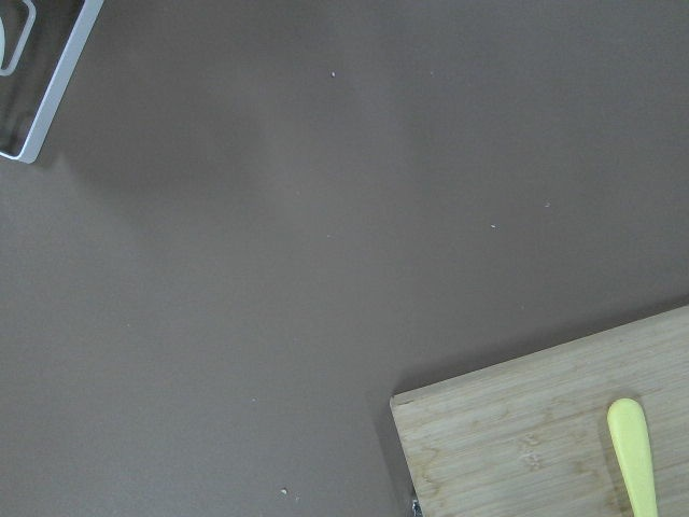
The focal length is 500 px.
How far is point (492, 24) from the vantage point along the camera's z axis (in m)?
0.30

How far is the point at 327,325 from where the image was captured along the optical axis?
305 mm

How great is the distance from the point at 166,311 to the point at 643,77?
0.32 m

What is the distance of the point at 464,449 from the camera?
0.966ft

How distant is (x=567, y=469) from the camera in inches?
11.61

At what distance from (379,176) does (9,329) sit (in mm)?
241

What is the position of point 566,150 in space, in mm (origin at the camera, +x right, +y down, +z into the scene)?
(136, -68, 306)

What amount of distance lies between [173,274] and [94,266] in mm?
47

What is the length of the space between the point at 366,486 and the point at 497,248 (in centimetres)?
16.7

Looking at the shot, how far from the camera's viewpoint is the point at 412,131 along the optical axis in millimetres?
303

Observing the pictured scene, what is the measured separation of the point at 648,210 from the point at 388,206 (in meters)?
0.16

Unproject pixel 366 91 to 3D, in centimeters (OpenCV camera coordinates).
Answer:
(1.3, -10.3, 30.1)

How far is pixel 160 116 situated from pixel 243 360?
15.4cm

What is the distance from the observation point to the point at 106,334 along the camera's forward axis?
30.1cm

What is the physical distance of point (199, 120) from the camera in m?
0.30

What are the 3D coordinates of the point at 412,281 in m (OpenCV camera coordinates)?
(0.041, 0.012, 0.306)

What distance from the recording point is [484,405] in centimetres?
29.4

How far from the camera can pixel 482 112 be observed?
30.4cm
